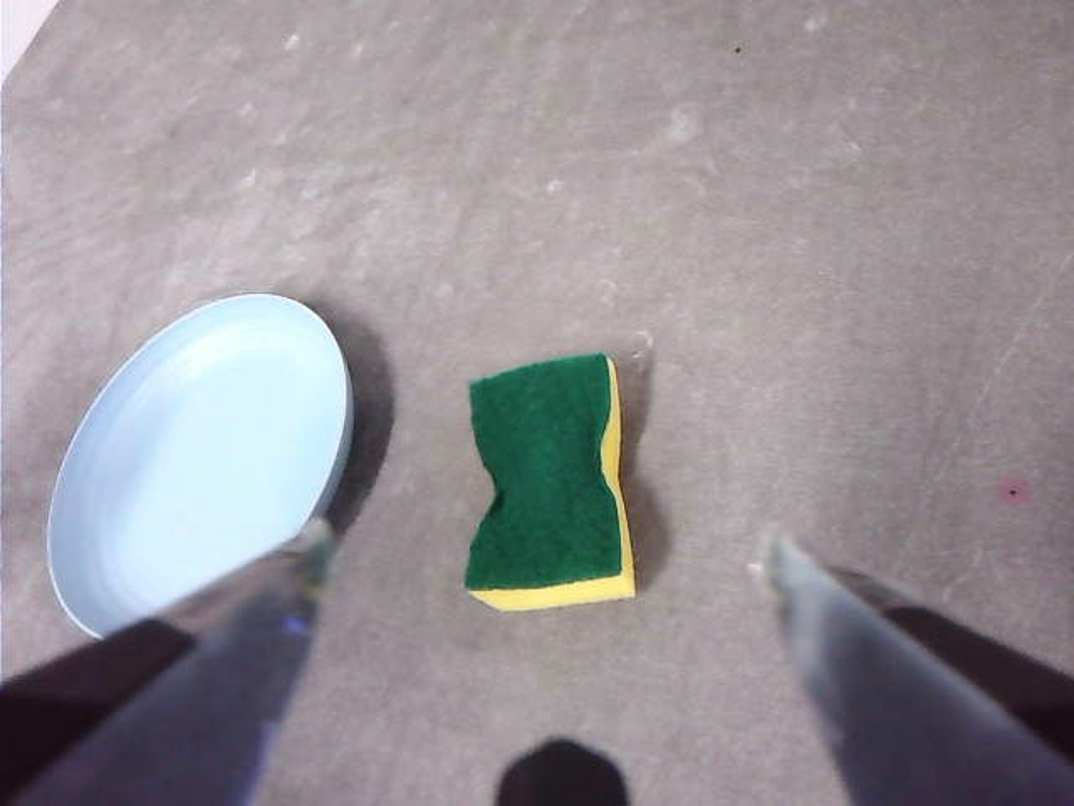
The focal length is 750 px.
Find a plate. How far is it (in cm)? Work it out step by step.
Pixel: (210, 445)
Edge pixels: (47, 529), (346, 369)
Span in the image = √((346 − 47)² + (529 − 369)²) = 339 px
Actual span ≈ 18.6 cm
Depth = focal length × actual span / span in the image = 750 × 18.6 / 339 = 41.2 cm
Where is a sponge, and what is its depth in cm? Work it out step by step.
Pixel: (549, 546)
Edge pixels: (531, 365), (552, 607)
Span in the image = √((552 − 531)² + (607 − 365)²) = 243 px
Actual span ≈ 10.4 cm
Depth = focal length × actual span / span in the image = 750 × 10.4 / 243 = 32.1 cm
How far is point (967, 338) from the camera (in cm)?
30.3
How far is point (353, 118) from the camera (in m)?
0.537
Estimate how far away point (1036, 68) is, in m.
0.342
